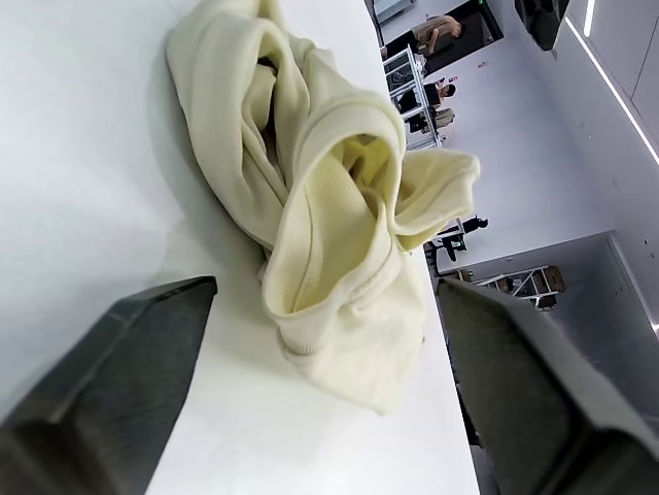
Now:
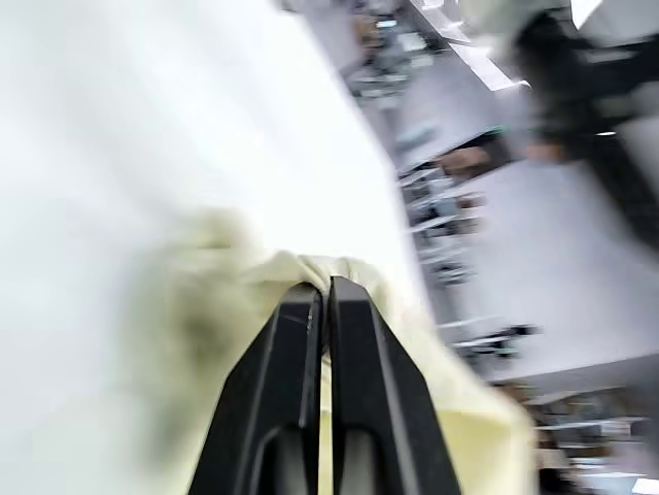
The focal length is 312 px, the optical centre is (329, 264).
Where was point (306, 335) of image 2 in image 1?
on the gripper
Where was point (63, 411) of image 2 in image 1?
[115, 227]
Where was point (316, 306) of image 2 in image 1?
on the gripper
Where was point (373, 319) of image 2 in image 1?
on the gripper
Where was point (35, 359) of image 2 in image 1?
[61, 156]
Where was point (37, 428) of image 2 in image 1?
[90, 241]
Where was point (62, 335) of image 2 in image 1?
[85, 133]
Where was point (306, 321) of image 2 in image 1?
on the gripper
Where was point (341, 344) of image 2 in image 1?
on the gripper
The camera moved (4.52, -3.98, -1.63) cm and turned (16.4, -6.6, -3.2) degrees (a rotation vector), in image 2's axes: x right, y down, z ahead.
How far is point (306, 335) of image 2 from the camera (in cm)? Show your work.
In image 1: it moves with the camera, so can't triangulate
Depth by eye ≈ 6.7 cm
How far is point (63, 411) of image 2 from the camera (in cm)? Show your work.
In image 1: (115, 227)
Lens distortion: small
Corrected for the turn = (115, 227) rotated by (-16.4, 6.6, 3.2) degrees = (164, 306)
Shift in y = 306 − 411 = -105 px
Pixels from centre = 306 − 264 = 42 px
Depth = (focal length × move down − pixels from centre × move ahead) / shift = (312 × (-3.98) − 42 × (-1.63)) / (-105) = (-1241.76 − (-68.46)) / (-105) = -1173.3 / (-105) = 11.2 cm
